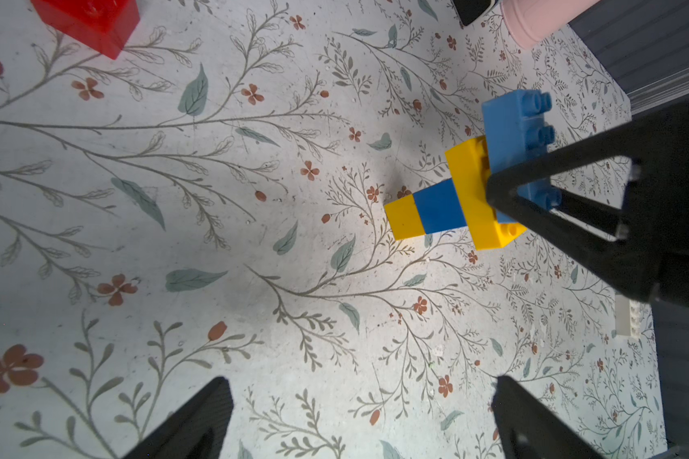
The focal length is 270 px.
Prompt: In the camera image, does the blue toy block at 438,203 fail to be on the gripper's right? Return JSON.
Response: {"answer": "no"}

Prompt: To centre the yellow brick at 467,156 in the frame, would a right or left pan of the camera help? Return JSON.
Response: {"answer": "right"}

